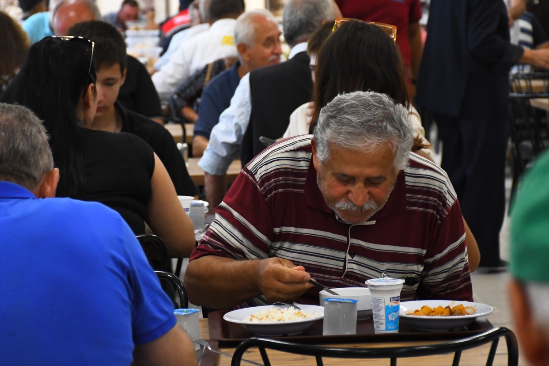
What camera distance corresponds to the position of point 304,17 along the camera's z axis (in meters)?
7.77

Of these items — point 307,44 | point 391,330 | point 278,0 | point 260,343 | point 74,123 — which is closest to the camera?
point 260,343

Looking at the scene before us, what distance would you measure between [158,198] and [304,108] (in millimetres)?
1046

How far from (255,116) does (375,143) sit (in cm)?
324

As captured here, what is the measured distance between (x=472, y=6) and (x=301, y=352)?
629cm

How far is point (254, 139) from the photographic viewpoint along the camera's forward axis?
7258mm

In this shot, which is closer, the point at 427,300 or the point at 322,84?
the point at 427,300

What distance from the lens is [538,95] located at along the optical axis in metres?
11.1

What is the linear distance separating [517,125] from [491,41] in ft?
17.2

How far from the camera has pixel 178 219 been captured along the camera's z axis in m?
5.38

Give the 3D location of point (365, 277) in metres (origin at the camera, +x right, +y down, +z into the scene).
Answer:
(0.24, 0.24, 4.21)

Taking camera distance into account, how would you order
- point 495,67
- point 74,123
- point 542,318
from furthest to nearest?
point 495,67 → point 74,123 → point 542,318

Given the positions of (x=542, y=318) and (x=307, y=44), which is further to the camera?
(x=307, y=44)

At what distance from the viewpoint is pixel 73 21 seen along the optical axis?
9.83 metres

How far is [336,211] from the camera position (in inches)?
164

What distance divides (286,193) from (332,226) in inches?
5.9

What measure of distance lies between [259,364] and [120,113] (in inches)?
139

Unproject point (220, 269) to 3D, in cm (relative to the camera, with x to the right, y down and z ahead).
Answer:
(-14, 22, 416)

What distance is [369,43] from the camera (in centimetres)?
502

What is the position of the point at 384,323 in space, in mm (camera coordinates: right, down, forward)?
(250, 320, 3700)

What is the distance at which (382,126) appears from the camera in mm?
4007

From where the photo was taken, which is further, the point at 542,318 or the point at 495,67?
the point at 495,67

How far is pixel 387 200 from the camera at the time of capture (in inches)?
165
